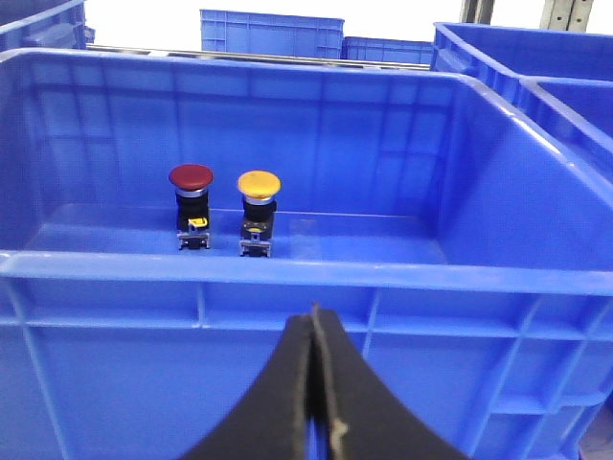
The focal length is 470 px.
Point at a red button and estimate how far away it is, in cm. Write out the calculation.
Position in the image: (190, 178)
Endpoints: (169, 177), (213, 177)
Size in pixels = 213 − 169 = 44 px
True size ≈ 3.7 cm
Distance = focal length × true size / size in pixels = 470 × 3.7 / 44 = 39.5 cm
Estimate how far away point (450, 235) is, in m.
0.446
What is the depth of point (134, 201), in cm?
47.8
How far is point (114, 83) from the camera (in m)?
0.420
